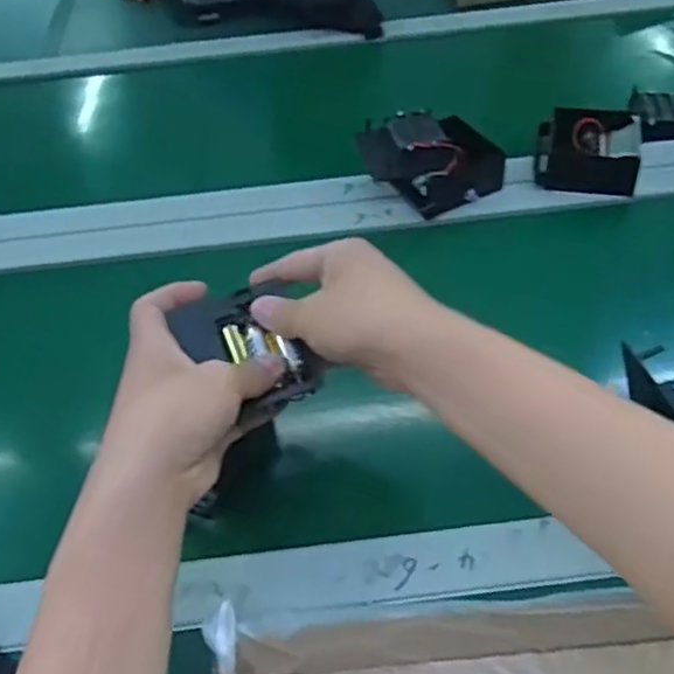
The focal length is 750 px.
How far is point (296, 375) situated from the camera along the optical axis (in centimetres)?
45.8

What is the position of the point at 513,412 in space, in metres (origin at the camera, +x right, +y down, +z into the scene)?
(0.088, 0.038, 0.374)

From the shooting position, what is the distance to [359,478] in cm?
58.4

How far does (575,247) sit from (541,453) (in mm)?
383

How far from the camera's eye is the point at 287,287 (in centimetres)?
49.4

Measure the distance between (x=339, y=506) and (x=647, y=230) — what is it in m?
0.391

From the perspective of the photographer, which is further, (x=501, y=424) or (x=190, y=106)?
(x=190, y=106)

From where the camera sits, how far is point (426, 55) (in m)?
1.015

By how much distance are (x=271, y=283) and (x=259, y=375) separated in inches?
3.24

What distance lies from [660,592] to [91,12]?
1.108m

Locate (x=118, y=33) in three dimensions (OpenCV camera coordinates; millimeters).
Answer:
(-333, -463, 1139)

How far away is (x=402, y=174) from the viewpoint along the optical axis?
2.216ft

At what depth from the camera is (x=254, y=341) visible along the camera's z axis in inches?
18.44

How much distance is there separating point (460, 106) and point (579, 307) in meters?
0.508

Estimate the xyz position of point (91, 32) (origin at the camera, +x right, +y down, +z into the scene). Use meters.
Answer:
(-0.367, -0.456, 1.117)

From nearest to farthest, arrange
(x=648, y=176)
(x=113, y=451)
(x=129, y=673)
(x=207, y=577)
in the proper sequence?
1. (x=129, y=673)
2. (x=113, y=451)
3. (x=207, y=577)
4. (x=648, y=176)

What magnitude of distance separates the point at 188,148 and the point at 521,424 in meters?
1.523

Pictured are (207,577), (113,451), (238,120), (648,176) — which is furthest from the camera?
(238,120)

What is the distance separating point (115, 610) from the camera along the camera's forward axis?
0.340m

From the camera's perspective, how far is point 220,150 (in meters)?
1.704

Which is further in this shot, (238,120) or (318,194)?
(238,120)

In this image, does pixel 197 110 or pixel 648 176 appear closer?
pixel 648 176

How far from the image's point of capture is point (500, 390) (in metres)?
0.379
